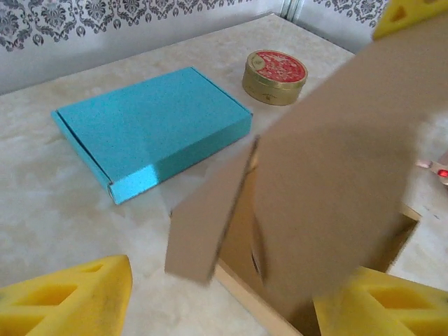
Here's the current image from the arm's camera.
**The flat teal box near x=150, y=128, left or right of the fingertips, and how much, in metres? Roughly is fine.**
That's 0.08 m left.

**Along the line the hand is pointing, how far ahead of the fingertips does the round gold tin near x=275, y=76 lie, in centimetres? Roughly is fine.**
Around 36 cm forward.

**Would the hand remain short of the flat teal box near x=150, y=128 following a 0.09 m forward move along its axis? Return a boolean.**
true

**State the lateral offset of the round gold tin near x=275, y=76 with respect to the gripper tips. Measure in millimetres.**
80 mm right, roughly.

